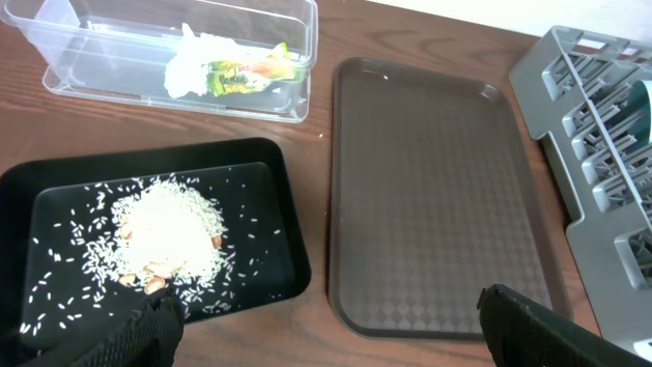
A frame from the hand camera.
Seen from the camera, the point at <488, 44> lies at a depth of 648 mm.
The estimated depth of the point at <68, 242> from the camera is 338 mm.
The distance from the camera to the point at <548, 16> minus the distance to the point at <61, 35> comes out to 315 mm.
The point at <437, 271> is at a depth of 404 mm.
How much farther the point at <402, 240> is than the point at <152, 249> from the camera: 66 mm.
